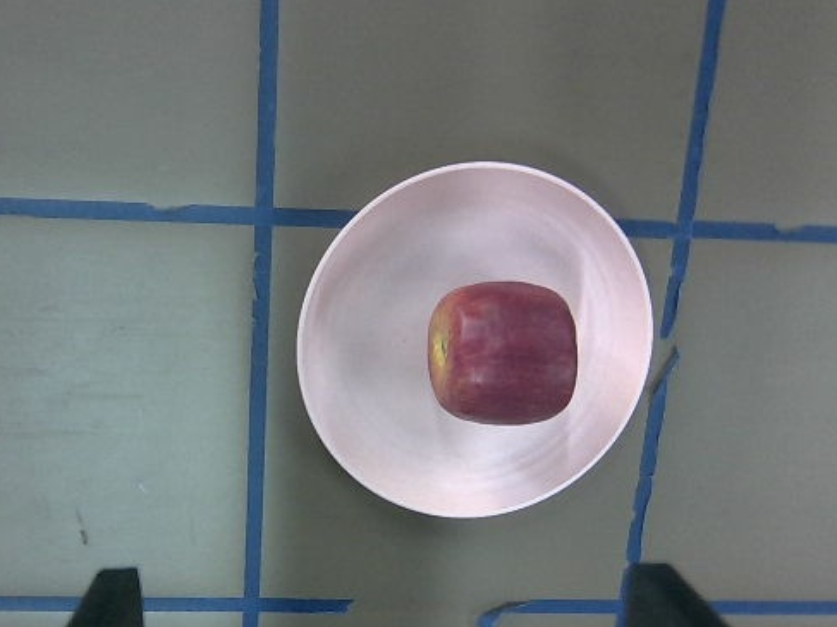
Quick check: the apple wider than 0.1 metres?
No

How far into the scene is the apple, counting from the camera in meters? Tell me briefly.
0.387 metres or so.

